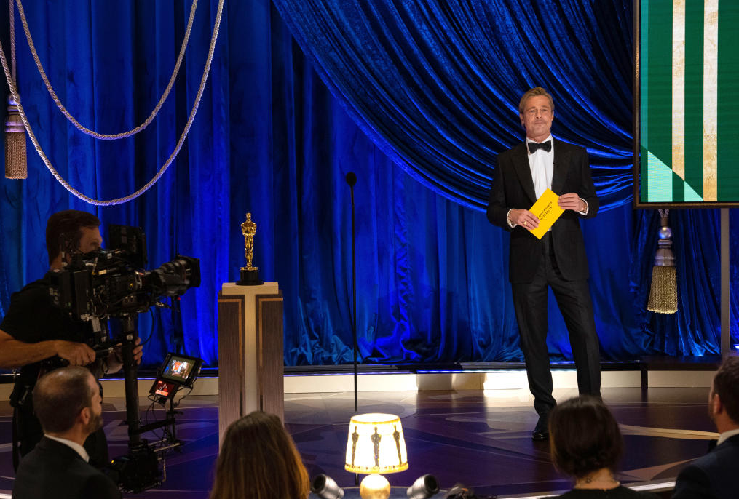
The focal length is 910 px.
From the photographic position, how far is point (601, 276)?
5.77 m

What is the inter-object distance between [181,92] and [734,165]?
10.8 feet

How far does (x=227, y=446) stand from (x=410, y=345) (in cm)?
386

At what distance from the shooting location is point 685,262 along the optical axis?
18.7 ft

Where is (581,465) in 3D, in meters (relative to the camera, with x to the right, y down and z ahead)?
(0.46, 0.47, 2.01)

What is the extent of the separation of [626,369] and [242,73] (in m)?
2.95

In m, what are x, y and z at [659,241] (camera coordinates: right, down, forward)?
(1.74, -0.05, 5.53)

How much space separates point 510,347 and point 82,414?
3866 mm

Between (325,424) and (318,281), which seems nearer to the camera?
(325,424)

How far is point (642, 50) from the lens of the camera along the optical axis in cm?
511

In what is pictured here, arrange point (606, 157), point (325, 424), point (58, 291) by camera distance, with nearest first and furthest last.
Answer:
point (58, 291) → point (325, 424) → point (606, 157)

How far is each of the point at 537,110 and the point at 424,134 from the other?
1.38m

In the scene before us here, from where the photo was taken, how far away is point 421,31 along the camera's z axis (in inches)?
214

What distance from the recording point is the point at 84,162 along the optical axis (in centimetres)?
561

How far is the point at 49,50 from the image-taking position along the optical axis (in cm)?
556

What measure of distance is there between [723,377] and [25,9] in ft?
15.5

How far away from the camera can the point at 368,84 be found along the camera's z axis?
17.9 ft

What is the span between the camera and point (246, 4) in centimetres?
569

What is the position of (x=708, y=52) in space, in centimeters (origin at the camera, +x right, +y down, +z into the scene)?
(188, -109, 508)

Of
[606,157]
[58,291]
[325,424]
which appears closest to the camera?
[58,291]

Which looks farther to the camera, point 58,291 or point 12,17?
point 12,17

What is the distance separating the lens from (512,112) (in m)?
5.46
